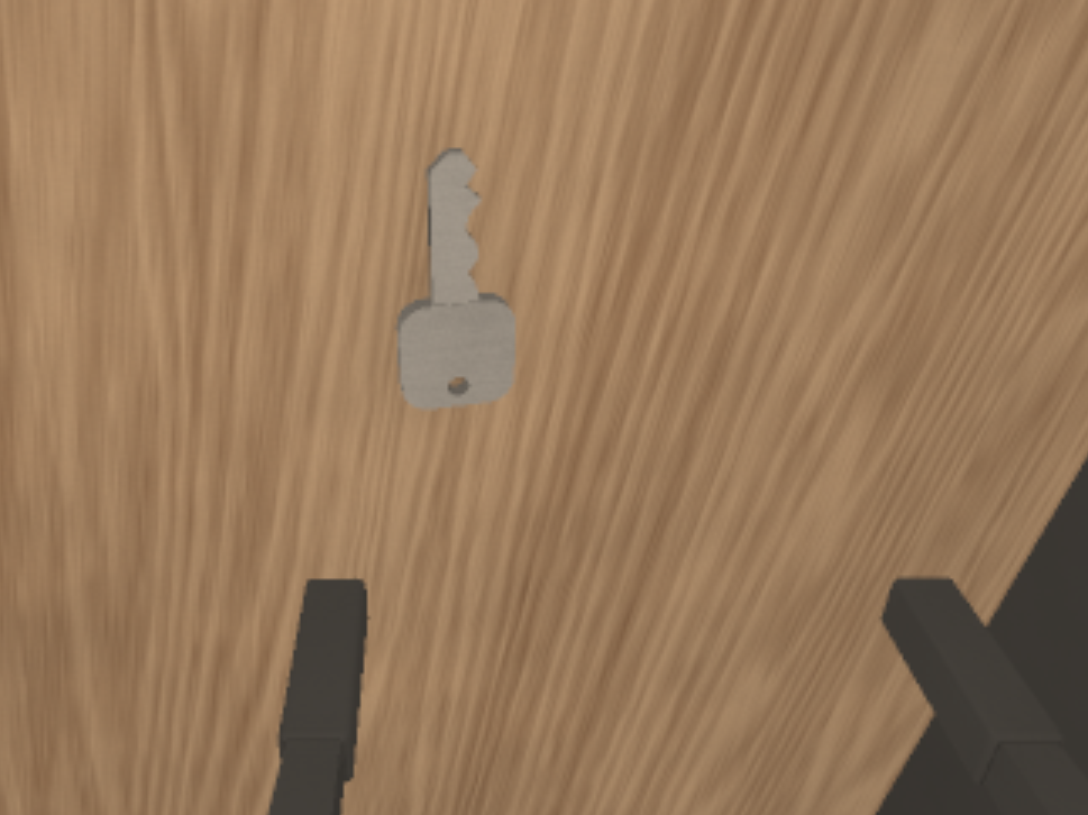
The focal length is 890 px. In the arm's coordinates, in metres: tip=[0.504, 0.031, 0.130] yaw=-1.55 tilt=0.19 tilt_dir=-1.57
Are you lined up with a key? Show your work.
Key: pixel (453, 308)
Spot straight below the gripper: (498, 349)
Error right in the picture ≈ -0.009 m
Error up in the picture ≈ 0.009 m
Picture right, in the arm's axes = (cos(yaw), sin(yaw)) = (cos(-1.55), sin(-1.55)) = (0.021, -1.000)
Picture up, in the arm's axes = (-sin(yaw), cos(yaw)) = (1.000, 0.021)
Move = error right · picture right + error up · picture up = -0.009 · (0.021, -1.000) + 0.009 · (1.000, 0.021) = (0.009, 0.009) m
Target = tip + move = (0.504, 0.031) + (0.009, 0.009) = (0.513, 0.040) m
Length of the move = √(0.009² + 0.009²) = 0.013 m
Lined up (within 0.02 m)? 0.013 < 0.02, so yes
